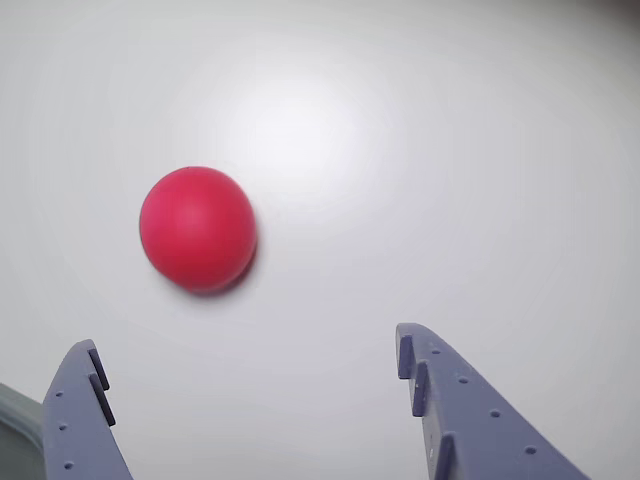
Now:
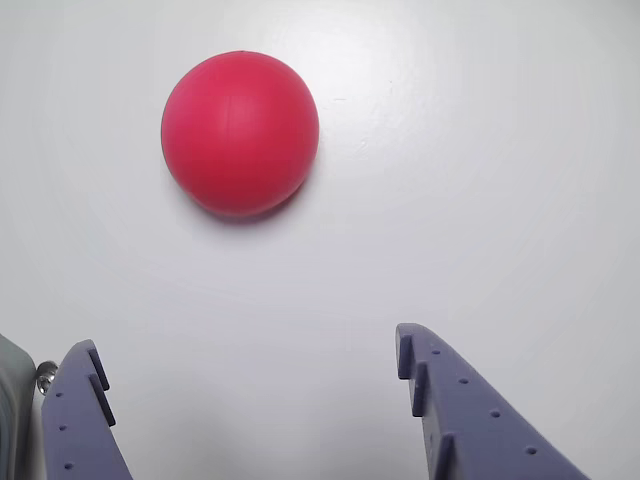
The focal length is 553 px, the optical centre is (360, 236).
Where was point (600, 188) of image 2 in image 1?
[501, 226]
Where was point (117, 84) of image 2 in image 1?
[95, 206]
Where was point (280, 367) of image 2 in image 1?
[258, 413]
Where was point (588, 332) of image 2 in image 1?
[511, 349]
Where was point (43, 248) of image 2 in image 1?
[58, 344]
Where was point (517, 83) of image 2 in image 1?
[413, 153]
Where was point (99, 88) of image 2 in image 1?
[81, 210]
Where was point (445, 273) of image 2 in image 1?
[376, 321]
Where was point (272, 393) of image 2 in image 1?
[256, 435]
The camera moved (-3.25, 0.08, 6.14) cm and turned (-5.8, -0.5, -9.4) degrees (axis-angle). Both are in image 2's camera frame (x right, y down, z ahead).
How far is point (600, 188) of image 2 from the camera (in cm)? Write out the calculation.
Same point in image 1: (501, 226)
Lens distortion: too large to triangulate
Estimated depth ≈ 25.1 cm
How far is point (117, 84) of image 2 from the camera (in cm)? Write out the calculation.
Same point in image 1: (95, 206)
Lens distortion: too large to triangulate
Estimated depth ≈ 24.5 cm
